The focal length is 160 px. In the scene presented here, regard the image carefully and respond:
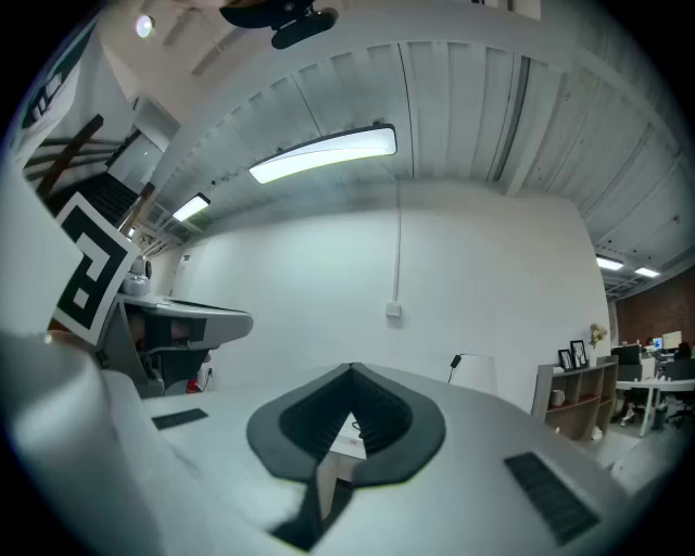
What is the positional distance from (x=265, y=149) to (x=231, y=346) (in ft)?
6.245

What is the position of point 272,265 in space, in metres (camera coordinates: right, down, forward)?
(-0.727, -0.145, 1.445)

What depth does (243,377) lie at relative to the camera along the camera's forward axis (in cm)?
117.3

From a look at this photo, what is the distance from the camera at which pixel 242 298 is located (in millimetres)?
1447

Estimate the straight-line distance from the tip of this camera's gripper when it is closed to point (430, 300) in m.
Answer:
0.968

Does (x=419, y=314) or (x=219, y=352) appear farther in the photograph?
(x=219, y=352)

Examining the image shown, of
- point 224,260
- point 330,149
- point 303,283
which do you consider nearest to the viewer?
point 330,149

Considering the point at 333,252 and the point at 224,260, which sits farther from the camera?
the point at 224,260

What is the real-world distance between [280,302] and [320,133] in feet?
4.714

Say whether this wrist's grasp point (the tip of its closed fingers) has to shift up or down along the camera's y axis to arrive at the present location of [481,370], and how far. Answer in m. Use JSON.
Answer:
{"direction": "down", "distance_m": 0.291}

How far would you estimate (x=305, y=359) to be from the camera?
1060 millimetres

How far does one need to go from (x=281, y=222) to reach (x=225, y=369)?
1.613 m

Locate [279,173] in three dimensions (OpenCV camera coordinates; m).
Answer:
(-0.526, -0.809, 1.047)

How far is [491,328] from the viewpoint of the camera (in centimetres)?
76.3

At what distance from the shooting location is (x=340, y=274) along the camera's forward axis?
3.887 ft

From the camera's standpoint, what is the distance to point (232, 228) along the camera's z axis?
1963mm

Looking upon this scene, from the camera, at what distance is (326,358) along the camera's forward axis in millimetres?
1019

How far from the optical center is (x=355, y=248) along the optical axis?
3.984 ft

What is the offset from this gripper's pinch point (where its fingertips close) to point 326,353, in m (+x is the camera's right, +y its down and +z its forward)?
(-0.149, 0.429, 0.925)

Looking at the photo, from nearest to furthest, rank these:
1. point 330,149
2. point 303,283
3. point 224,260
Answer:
point 330,149 → point 303,283 → point 224,260

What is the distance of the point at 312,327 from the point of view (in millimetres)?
1123

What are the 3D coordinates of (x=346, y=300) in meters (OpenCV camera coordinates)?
(-0.020, 0.132, 1.107)

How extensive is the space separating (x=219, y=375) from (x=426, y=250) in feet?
7.155

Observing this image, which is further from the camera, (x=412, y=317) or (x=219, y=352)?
(x=219, y=352)

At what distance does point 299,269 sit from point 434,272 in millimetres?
1022

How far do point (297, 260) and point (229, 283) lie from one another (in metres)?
0.933

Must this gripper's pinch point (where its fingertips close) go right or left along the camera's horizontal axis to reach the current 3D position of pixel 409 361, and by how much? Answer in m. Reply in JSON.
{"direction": "right", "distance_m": 0.354}
